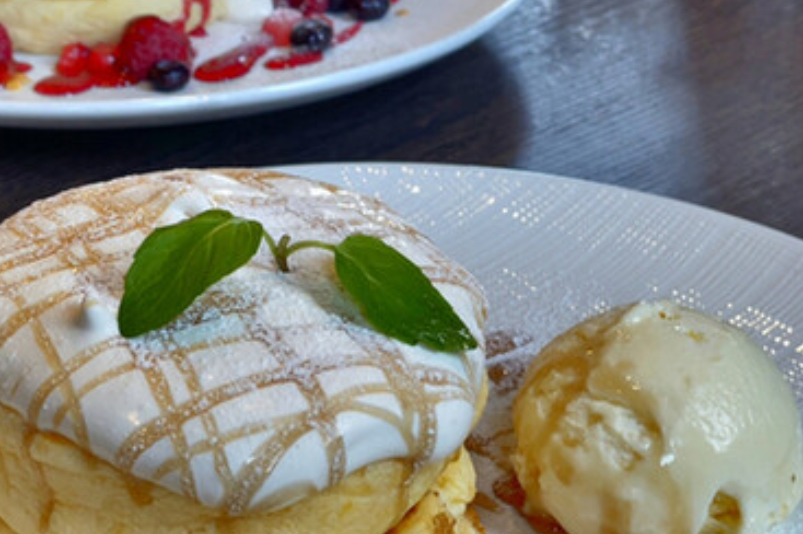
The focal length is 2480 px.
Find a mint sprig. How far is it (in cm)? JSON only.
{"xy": [241, 239], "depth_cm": 49.7}
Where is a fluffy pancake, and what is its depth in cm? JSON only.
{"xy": [206, 440], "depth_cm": 47.4}
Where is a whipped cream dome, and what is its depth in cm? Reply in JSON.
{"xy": [224, 355], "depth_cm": 48.6}
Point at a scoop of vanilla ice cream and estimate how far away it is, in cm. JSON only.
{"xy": [659, 436], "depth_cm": 53.9}
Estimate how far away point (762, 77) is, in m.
0.772
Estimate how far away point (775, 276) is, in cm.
60.0
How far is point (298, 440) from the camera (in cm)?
47.5
